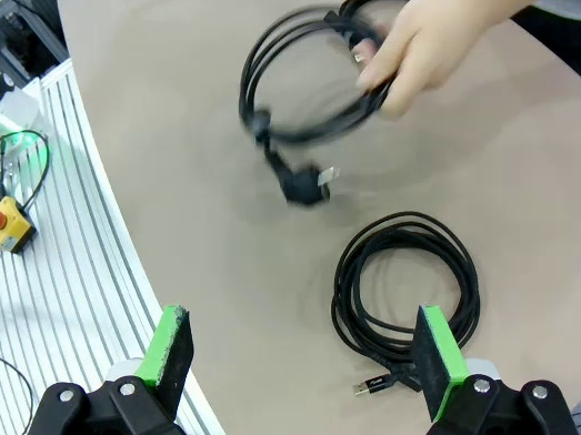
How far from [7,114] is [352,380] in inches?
33.96

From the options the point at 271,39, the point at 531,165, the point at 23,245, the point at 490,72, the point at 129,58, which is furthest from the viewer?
the point at 23,245

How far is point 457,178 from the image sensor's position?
399 millimetres

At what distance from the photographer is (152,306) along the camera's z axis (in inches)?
22.27

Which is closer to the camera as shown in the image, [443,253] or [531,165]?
[443,253]

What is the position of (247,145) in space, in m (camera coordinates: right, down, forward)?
(-0.051, -0.084, 0.463)

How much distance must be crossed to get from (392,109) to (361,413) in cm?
26.8

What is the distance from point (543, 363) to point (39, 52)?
2736mm

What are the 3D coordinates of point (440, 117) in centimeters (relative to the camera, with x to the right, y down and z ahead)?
(17.3, -11.6, 43.2)

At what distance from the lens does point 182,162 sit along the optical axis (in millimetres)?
473

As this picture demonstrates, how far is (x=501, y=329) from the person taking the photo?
33.3 cm

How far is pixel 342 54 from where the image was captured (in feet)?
1.624

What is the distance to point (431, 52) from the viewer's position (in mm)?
294

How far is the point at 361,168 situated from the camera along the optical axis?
42.5 centimetres

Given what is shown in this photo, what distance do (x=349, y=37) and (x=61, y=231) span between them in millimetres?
588

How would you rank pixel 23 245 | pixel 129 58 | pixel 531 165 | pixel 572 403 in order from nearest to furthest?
pixel 572 403, pixel 531 165, pixel 129 58, pixel 23 245

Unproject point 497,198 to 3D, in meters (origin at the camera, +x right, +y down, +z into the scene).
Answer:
(0.216, -0.020, 0.382)

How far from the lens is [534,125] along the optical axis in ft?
1.324

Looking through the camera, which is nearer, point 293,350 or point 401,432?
point 401,432

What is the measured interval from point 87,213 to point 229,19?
415 mm

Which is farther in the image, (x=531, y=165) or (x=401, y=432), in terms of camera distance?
(x=531, y=165)

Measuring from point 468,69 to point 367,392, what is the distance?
0.397 m

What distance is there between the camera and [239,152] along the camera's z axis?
1.516 ft
